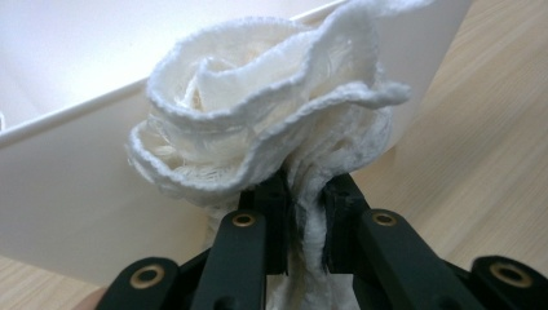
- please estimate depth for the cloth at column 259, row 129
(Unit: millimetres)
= 82
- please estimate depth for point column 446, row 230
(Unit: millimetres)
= 190
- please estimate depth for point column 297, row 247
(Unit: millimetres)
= 88
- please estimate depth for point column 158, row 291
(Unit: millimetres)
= 53
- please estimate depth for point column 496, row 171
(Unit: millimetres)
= 211
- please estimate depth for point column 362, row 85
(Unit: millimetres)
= 79
